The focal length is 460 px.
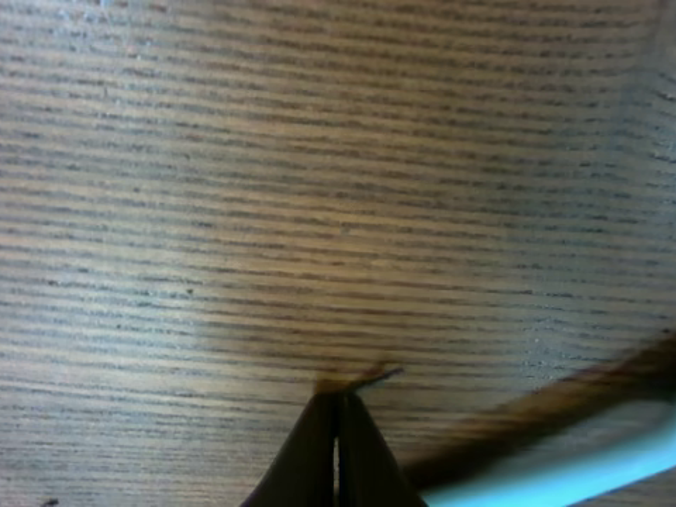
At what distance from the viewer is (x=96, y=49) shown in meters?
0.067

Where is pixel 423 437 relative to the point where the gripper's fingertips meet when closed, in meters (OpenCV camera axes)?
(0.019, 0.007, 0.005)

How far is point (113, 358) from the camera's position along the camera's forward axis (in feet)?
0.295

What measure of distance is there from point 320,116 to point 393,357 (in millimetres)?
48

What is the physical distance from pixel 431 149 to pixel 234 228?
36 mm

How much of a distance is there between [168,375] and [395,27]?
76mm

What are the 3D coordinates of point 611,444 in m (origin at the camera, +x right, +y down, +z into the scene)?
(0.061, 0.043, 0.101)

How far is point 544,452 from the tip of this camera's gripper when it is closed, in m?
0.049

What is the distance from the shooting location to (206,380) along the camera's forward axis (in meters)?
0.093

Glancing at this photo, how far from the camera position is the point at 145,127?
7.2 cm

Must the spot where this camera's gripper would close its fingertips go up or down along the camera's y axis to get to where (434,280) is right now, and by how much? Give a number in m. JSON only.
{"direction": "up", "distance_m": 0.029}

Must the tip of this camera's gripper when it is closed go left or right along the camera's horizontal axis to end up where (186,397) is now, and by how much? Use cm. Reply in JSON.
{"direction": "left", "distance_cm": 3.1}

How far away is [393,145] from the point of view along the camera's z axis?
0.074m

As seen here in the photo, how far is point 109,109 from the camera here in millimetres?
71

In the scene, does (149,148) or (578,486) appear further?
(578,486)

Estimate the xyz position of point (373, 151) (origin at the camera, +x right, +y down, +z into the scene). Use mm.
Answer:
(6, -16, 74)

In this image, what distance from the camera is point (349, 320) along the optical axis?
3.44 inches

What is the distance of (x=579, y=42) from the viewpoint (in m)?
0.068

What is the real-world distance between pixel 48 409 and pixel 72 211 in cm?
4.6

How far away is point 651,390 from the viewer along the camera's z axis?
0.096 m

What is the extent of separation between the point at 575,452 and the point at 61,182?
0.118 meters

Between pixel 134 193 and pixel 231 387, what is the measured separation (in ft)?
0.141

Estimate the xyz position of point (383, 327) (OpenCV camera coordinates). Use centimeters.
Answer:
(0.9, 1.4, 8.8)

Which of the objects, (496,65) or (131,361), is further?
(131,361)

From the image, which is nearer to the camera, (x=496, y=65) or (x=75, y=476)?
(x=496, y=65)
